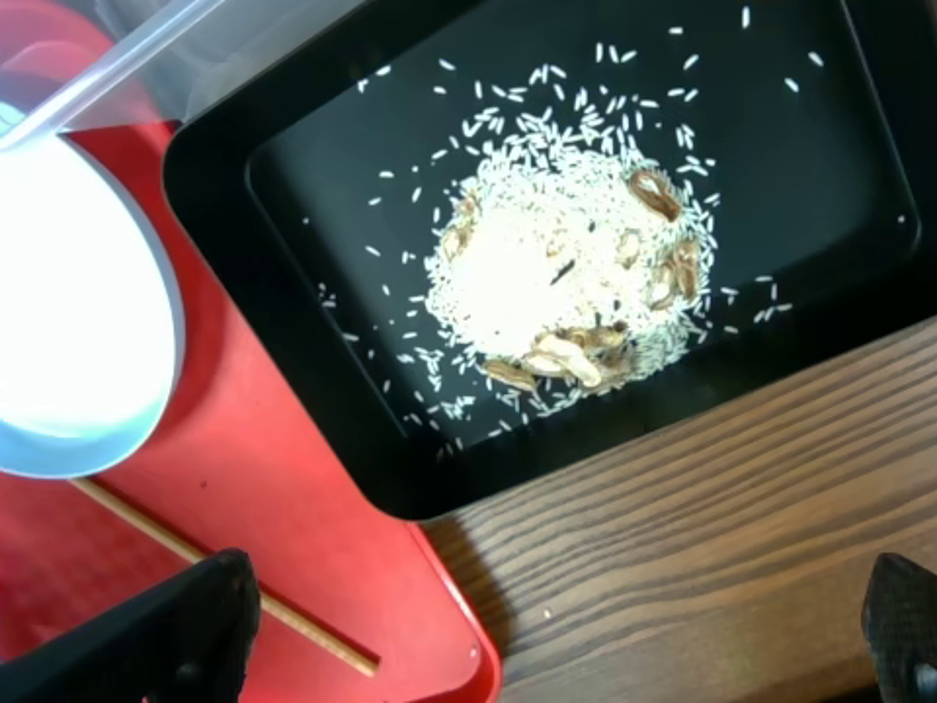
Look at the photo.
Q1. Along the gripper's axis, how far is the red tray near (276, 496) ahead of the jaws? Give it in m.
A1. 0.199 m

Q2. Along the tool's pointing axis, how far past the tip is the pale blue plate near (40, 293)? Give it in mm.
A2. 215 mm

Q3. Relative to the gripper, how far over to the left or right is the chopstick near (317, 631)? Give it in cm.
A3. left by 14.0 cm

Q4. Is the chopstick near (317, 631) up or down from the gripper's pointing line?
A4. down

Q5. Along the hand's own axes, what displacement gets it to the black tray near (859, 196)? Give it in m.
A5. right by 0.118 m, up by 0.023 m and forward by 0.183 m

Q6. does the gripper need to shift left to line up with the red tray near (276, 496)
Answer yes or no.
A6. yes

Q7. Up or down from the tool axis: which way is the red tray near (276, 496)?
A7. down

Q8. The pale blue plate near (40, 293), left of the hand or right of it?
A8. left

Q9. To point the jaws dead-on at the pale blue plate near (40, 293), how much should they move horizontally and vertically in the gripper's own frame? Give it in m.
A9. left by 0.254 m and down by 0.030 m

